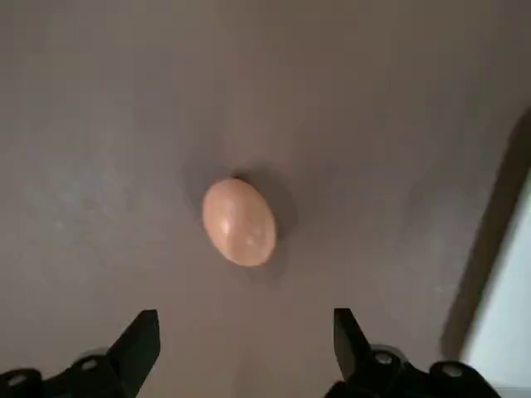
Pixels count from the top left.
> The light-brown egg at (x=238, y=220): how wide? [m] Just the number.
0.043
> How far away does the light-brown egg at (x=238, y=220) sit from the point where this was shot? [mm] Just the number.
197
